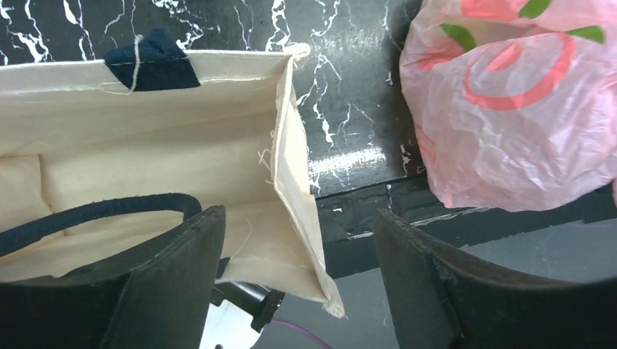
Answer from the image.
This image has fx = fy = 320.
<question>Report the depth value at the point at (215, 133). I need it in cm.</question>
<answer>39.4</answer>
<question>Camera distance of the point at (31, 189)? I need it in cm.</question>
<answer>34.8</answer>
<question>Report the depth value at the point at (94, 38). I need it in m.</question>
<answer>0.364</answer>
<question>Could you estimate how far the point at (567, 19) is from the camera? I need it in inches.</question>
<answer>8.9</answer>
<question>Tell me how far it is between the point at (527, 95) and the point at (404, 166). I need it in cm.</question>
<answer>19.9</answer>
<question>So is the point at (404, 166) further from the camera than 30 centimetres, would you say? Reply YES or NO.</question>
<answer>YES</answer>
